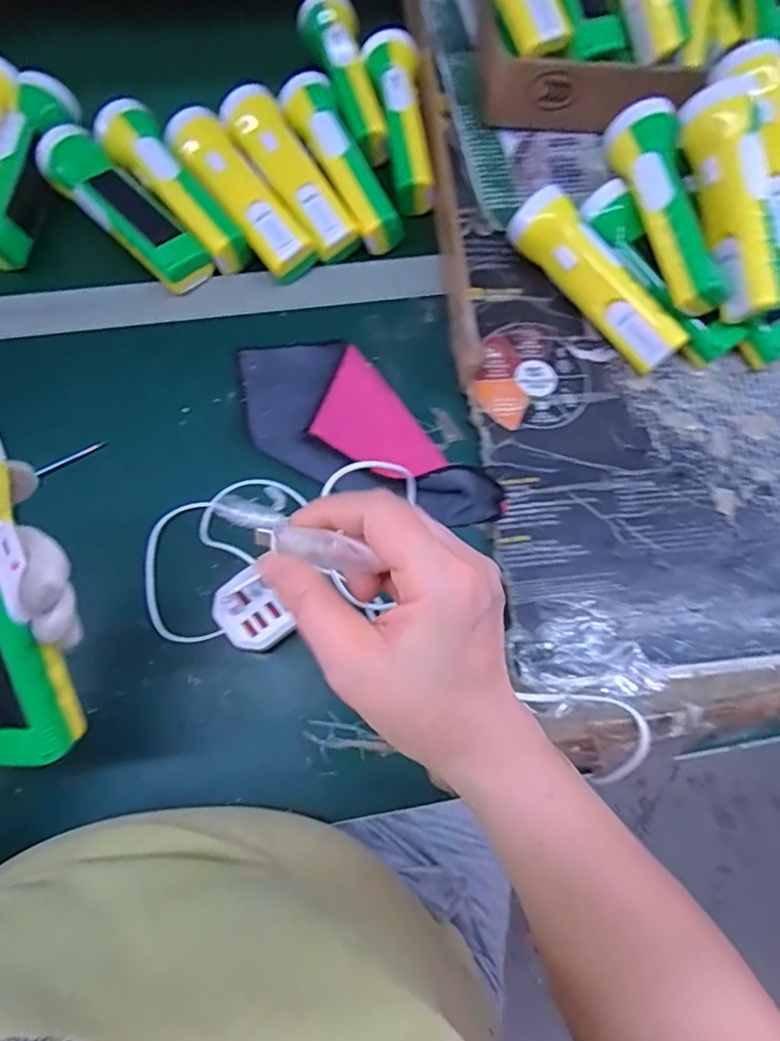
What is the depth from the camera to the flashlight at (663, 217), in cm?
45.2
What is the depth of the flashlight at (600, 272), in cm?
47.3
